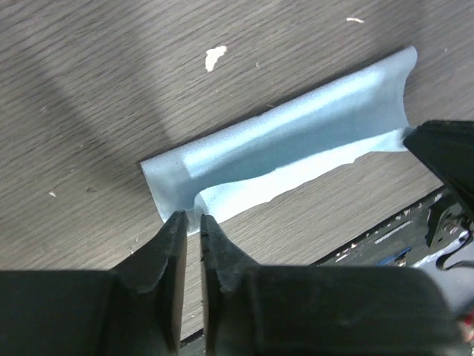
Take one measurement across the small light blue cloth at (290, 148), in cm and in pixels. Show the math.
Actual size: about 14.1 cm
Edge pixels: (156, 206), (402, 100)
Size in the image = sqrt((402 - 156)^2 + (206 - 100)^2) = 268 px
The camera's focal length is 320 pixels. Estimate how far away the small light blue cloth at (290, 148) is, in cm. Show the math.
Depth = focal length * actual size / size in the image = 320 * 14.1 / 268 = 16.8 cm
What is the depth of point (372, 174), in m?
0.21
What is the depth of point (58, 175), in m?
0.12
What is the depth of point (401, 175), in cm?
22.4
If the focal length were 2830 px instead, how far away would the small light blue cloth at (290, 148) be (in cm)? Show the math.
Depth = focal length * actual size / size in the image = 2830 * 14.1 / 268 = 148.9 cm
